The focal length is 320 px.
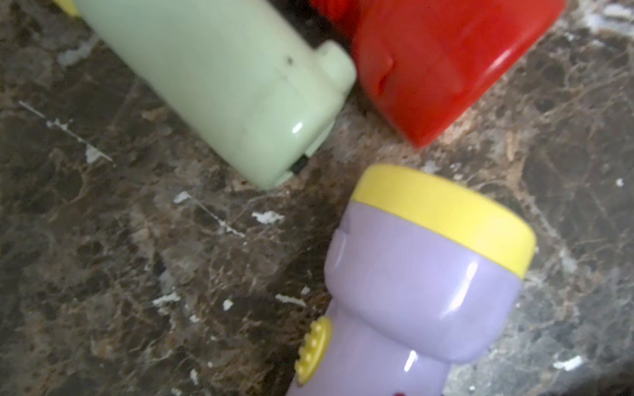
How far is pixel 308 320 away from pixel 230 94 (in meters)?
0.068

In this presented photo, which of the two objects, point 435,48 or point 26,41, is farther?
point 26,41

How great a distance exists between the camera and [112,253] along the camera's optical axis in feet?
0.343

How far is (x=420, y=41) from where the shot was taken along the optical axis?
74mm

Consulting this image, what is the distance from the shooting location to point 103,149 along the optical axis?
4.26 inches

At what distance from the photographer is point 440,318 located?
64 mm

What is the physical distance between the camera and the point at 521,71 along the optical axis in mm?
112

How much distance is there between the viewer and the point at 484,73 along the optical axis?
71 millimetres

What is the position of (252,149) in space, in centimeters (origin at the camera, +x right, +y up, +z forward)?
(-1.6, 1.1, 8.0)

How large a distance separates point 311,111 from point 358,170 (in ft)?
0.116

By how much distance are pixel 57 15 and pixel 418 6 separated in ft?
0.380

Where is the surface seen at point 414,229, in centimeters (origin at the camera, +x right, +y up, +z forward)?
(2.1, -0.6, 6.6)

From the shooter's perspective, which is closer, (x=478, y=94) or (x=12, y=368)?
(x=478, y=94)

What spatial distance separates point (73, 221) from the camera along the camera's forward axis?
4.17 inches

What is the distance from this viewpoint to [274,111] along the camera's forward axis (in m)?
0.077

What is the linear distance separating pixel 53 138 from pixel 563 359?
7.27 inches

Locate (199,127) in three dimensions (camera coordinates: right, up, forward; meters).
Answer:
(-0.030, 0.017, 0.085)

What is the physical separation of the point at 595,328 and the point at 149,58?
157mm

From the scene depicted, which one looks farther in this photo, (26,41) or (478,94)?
(26,41)

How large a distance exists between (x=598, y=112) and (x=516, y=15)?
7.1 centimetres

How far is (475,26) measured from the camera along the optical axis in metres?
0.069
